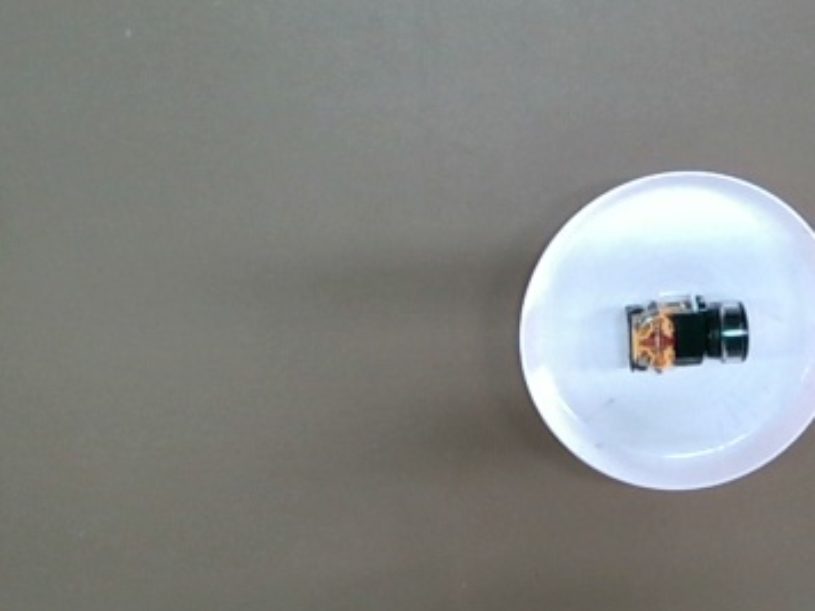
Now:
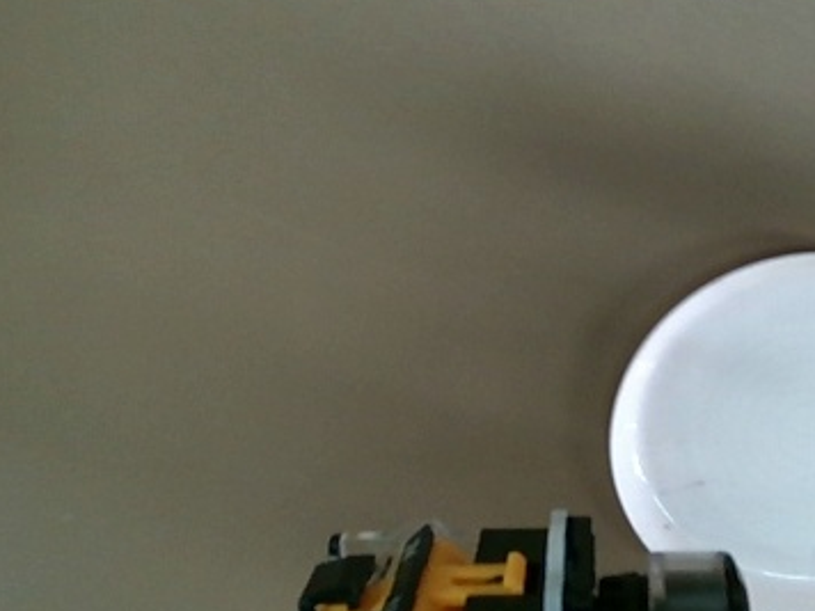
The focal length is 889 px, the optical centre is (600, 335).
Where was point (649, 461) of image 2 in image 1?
[565, 396]
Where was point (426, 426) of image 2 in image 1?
[382, 433]
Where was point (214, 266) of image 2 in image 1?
[170, 360]
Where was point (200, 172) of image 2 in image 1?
[138, 288]
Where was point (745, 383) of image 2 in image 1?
[614, 306]
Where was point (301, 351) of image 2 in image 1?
[261, 406]
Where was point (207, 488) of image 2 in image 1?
[217, 554]
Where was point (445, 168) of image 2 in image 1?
[330, 219]
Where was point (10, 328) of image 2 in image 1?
[12, 474]
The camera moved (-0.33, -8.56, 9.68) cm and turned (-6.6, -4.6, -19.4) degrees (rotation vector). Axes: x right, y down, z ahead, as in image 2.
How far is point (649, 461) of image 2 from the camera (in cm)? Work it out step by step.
In image 1: (565, 396)
Lens distortion: small
Corrected for the turn = (565, 396) rotated by (6.6, 4.6, 19.4) degrees = (634, 292)
Disparity in y = 292 - 461 = -169 px
Pixels from centre = 292 - 335 = -43 px
Depth = (focal length × move down - pixels from centre × move ahead) / disparity = (889 × (-8.56) - (-43) × 9.68) / (-169) = (-7609.84 - (-416.24)) / (-169) = -7193.6 / (-169) = 42.6 cm
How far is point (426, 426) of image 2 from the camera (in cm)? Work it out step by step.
In image 1: (382, 433)
Lens distortion: small
Corrected for the turn = (382, 433) rotated by (6.6, 4.6, 19.4) degrees = (453, 267)
Disparity in y = 267 - 426 = -159 px
Pixels from centre = 267 - 335 = -68 px
Depth = (focal length × move down - pixels from centre × move ahead) / disparity = (889 × (-8.56) - (-68) × 9.68) / (-159) = (-7609.84 - (-658.24)) / (-159) = -6951.6 / (-159) = 43.7 cm
